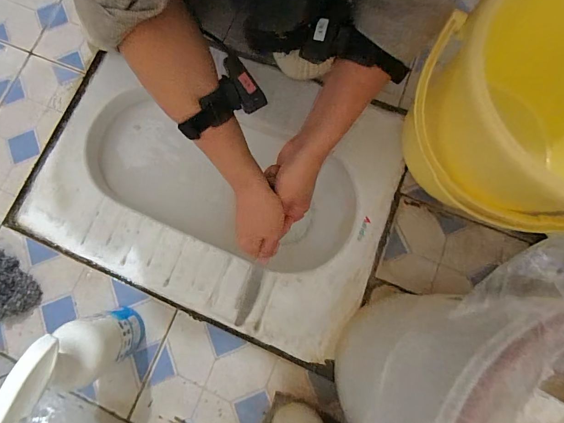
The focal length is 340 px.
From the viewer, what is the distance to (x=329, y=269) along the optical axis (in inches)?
20.03

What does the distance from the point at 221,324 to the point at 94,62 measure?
458 mm

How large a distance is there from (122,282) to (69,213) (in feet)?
0.440

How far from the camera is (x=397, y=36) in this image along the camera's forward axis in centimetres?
34.6

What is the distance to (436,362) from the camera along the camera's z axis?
0.228m

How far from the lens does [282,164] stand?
1.439 feet

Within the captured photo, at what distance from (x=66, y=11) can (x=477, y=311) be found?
67.4 cm

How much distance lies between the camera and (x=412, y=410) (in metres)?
0.223

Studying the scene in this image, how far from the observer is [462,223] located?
52.5cm

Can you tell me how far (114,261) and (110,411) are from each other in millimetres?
193

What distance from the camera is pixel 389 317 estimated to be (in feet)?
1.277

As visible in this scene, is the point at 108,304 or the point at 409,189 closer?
the point at 108,304

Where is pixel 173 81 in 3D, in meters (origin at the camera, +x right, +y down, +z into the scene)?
(-0.112, -0.135, 0.330)

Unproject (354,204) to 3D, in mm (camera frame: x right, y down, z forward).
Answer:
(105, -13, 529)

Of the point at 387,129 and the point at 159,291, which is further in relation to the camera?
the point at 387,129

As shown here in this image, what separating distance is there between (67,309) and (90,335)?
162 millimetres

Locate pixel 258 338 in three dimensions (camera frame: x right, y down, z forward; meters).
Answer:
(-0.035, 0.172, 0.489)

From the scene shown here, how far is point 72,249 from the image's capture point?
1.573ft

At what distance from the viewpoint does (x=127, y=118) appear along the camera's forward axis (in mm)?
551

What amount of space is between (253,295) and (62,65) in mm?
474
